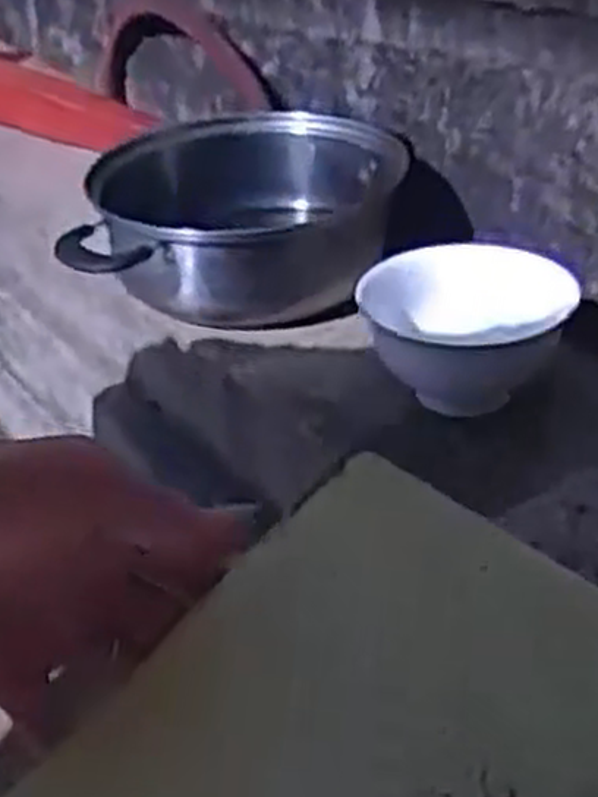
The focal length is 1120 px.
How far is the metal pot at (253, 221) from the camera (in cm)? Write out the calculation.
Edges: (55, 242), (384, 242)
Actual size ≈ 23.5 cm
Size in the image = 384 - 55 = 329 px
Depth = focal length × actual size / size in the image = 1120 × 23.5 / 329 = 80.0 cm
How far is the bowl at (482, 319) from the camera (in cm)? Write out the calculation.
Edges: (355, 302), (580, 302)
Actual size ≈ 13.4 cm
Size in the image = 580 - 355 = 225 px
Depth = focal length × actual size / size in the image = 1120 × 13.4 / 225 = 66.7 cm
